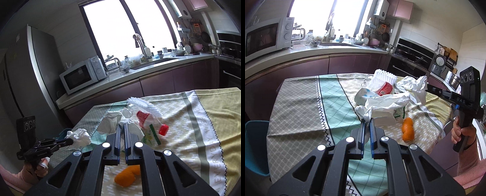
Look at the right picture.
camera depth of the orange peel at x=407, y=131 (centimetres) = 22.0
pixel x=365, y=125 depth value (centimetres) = 10.7
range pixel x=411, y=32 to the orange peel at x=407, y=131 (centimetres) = 240.0
